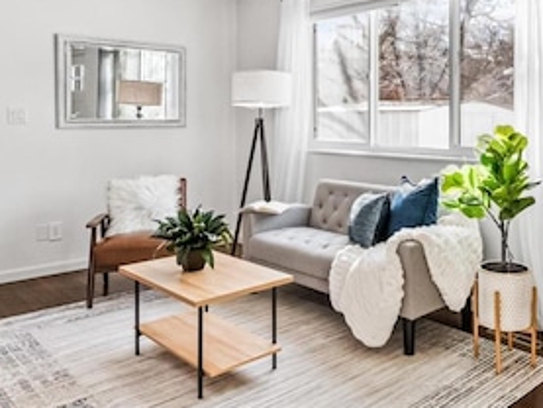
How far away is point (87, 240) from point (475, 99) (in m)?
3.50

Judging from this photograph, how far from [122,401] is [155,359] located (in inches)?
16.6

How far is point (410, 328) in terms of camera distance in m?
3.04

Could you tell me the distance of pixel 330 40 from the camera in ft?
15.6

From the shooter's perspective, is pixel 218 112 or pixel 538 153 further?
pixel 218 112

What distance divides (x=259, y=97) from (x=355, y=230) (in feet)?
5.37

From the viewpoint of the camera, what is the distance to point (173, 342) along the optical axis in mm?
3179

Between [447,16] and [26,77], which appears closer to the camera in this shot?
[447,16]

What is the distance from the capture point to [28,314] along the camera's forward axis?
4.18m

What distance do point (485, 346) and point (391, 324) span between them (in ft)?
1.94

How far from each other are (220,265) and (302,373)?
75cm

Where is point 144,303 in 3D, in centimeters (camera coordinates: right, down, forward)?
(-80, 63, 420)

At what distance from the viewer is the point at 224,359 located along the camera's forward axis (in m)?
2.91

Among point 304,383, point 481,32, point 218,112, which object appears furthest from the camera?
point 218,112

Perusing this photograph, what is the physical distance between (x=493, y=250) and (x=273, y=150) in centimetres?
245

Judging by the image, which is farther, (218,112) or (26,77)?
(218,112)

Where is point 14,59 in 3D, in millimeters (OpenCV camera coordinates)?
(-1946, -1163, 4822)

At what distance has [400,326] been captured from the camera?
344cm

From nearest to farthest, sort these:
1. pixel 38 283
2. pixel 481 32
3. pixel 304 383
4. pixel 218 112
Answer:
pixel 304 383
pixel 481 32
pixel 38 283
pixel 218 112

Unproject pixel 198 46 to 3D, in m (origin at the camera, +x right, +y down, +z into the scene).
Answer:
(-0.68, -1.56, 5.63)

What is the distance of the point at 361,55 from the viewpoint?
175 inches

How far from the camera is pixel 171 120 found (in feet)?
18.4

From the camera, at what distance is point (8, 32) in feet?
15.6
